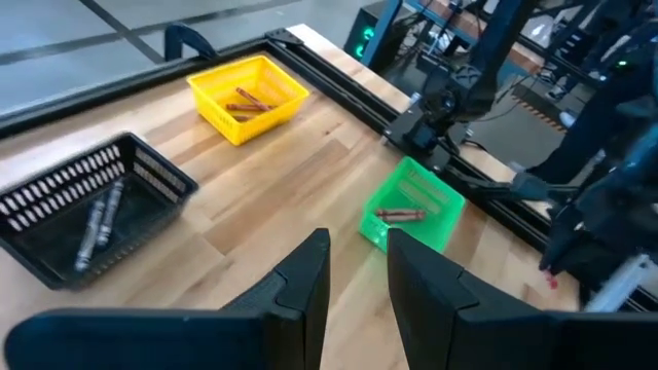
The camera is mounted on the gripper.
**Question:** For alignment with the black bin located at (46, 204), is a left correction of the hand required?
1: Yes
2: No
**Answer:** 1

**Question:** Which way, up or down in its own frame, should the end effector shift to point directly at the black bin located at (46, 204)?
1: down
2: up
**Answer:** 1

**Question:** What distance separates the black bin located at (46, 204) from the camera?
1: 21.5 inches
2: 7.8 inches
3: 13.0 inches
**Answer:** 3

